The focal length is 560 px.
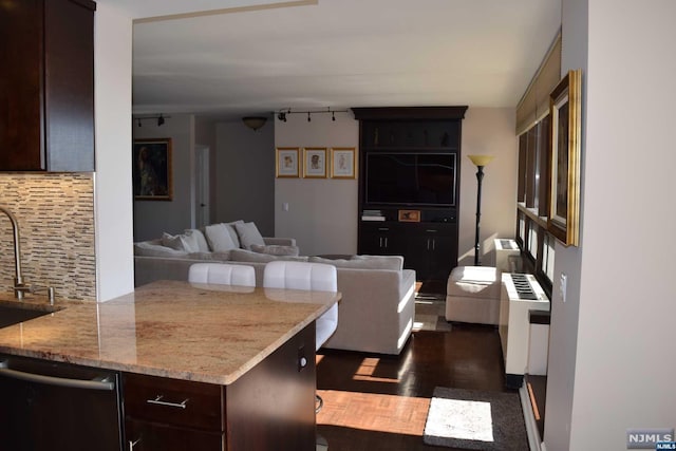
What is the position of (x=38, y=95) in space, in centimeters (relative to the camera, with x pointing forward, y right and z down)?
(230, -123, -54)

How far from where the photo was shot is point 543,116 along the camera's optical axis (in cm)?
441

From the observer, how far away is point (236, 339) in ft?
6.65

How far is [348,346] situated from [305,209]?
423cm

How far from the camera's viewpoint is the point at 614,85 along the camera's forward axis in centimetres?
196

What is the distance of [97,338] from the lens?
2055 mm

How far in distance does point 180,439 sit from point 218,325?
512 millimetres

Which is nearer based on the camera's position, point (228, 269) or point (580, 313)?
point (580, 313)

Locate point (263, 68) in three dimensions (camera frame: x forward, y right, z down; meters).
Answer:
(5.30, -0.71, -1.50)

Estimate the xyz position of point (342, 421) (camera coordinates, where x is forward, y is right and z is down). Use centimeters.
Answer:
(343, 3, 121)

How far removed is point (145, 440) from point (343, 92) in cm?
545

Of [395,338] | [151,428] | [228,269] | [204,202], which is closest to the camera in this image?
[151,428]

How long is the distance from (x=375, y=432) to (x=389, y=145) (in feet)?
18.4

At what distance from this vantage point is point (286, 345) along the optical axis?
2234mm

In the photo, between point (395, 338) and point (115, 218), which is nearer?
point (115, 218)

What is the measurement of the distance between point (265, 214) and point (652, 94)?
8.65m

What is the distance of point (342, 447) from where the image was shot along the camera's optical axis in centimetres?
309

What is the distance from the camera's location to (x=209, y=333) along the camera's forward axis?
2107 millimetres

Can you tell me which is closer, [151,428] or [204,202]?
[151,428]

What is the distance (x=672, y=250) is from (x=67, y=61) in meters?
2.50

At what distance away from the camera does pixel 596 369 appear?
81.4 inches

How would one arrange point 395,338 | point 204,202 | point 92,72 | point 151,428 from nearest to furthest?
point 151,428 < point 92,72 < point 395,338 < point 204,202

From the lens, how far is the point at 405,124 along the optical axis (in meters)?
8.25
